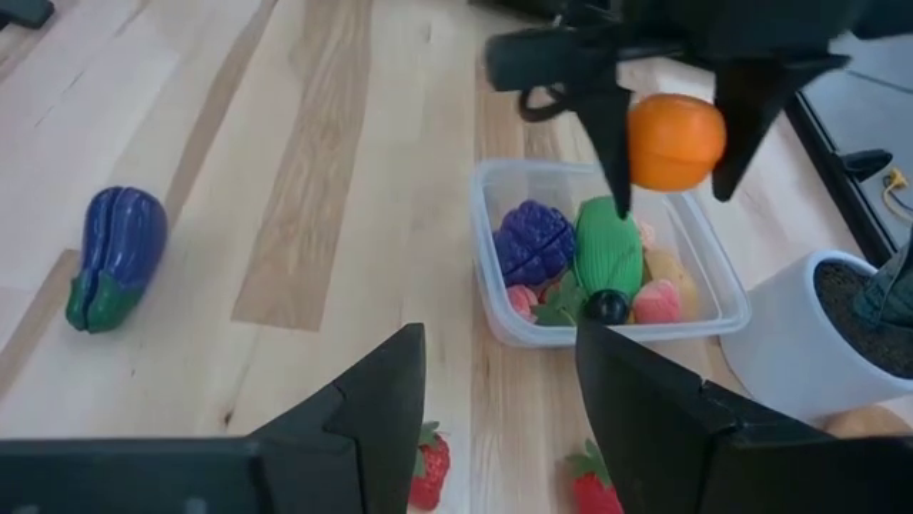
With respect to the fingers, the pot seen at (x=820, y=330) is located on the right.
Relative to the end effector, the eggplant seen at (x=117, y=254) falls on the left.
The forward distance from the fingertips along the gripper's pointing direction to the eggplant seen at (x=117, y=254) is 106 millimeters.
Looking down the gripper's axis, the fingertips are behind the pot seen at (x=820, y=330) by 141 millimeters.
